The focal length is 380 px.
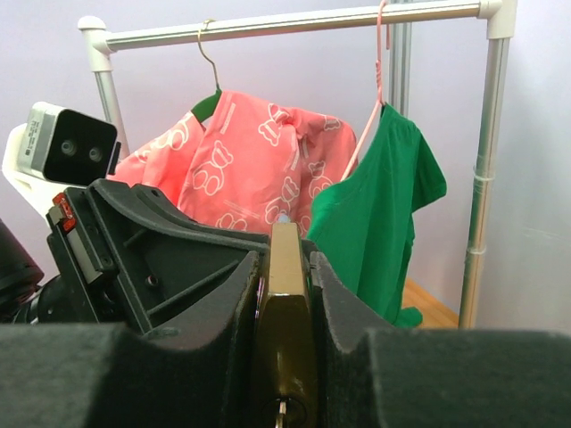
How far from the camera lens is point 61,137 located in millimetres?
218

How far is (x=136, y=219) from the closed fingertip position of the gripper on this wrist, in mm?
90

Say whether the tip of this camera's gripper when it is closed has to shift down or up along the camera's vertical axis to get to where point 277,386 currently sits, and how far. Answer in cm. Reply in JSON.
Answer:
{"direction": "down", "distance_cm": 2.0}

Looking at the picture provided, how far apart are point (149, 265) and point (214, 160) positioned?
11.38 inches

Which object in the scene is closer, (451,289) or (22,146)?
(22,146)

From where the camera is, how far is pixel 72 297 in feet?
0.627

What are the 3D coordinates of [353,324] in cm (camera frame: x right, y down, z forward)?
(1.4, 2.3, 8.0)

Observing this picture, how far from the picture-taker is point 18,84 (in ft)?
1.863

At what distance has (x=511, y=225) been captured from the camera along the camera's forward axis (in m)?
0.609

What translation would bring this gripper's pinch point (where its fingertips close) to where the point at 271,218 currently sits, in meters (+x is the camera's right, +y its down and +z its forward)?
(-0.019, -0.014, 0.356)

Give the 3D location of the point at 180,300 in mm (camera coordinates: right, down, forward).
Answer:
(-50, 41, 188)

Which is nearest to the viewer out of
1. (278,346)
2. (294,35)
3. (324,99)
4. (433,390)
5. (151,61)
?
(433,390)

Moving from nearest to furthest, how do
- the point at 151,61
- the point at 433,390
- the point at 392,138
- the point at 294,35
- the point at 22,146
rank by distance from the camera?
1. the point at 433,390
2. the point at 22,146
3. the point at 392,138
4. the point at 151,61
5. the point at 294,35

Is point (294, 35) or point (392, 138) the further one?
point (294, 35)

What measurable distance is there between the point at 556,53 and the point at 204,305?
605 millimetres

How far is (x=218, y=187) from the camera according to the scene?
18.88 inches

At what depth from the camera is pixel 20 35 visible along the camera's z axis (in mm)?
548

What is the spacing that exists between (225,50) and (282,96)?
0.130 meters

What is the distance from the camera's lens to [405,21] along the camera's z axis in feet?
1.262

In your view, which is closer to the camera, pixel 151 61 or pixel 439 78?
pixel 151 61

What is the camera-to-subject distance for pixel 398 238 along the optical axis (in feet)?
1.735

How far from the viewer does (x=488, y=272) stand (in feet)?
2.217

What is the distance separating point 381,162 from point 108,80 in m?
0.368

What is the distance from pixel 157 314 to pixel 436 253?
717 mm

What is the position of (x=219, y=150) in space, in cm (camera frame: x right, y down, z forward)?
(-8.1, -7.8, 47.6)

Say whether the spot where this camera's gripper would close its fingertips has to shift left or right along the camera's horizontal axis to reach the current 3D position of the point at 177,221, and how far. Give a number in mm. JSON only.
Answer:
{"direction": "left", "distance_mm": 59}

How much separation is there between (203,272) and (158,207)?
0.165 feet
